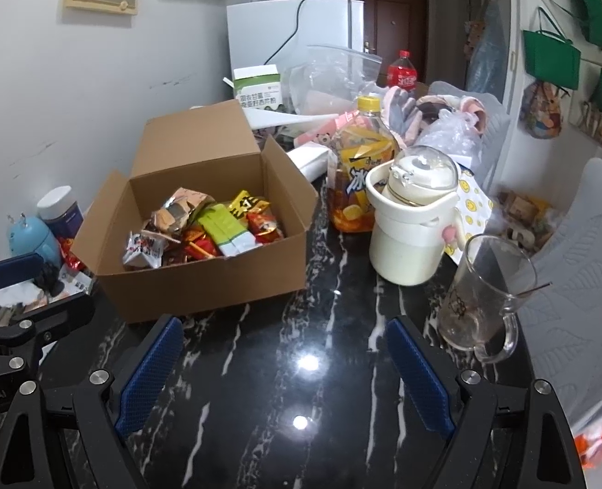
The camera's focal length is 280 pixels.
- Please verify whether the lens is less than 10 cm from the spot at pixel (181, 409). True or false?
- false
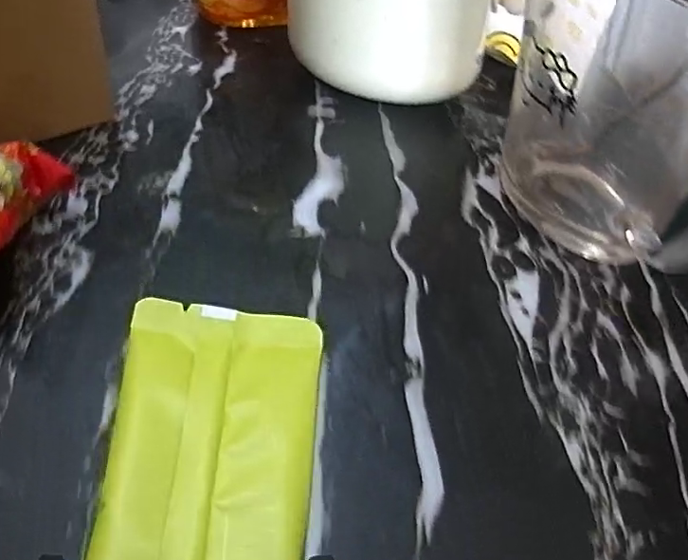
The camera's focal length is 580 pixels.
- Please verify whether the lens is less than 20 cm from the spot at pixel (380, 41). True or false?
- false
